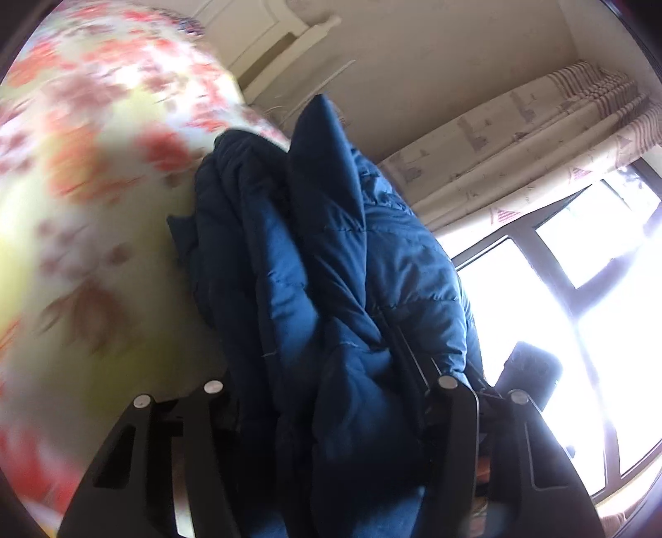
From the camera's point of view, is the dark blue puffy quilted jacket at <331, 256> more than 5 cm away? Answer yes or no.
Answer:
Yes
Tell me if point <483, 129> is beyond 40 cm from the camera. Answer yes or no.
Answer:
Yes
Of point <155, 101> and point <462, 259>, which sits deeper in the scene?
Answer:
Point <462, 259>
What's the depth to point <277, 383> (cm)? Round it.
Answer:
9 cm
